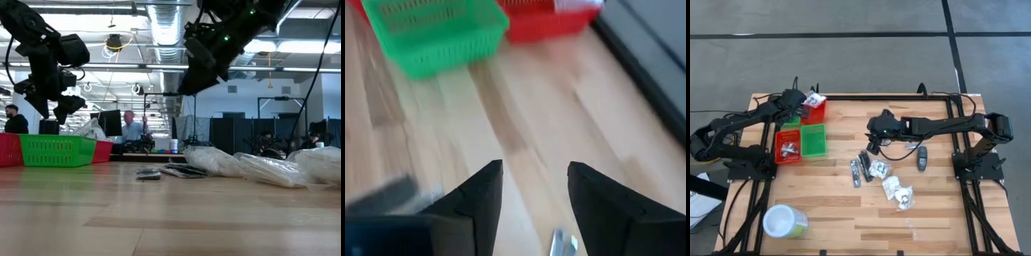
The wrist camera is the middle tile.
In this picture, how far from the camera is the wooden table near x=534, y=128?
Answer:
29.2 cm
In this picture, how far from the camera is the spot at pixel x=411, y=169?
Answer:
24.9 cm
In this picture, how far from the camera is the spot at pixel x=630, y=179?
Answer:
27.7 cm
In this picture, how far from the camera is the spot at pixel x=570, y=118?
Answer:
30.6 cm
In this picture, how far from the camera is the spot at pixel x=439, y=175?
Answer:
24.9 cm
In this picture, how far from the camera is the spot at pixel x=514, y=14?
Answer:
38.3 cm
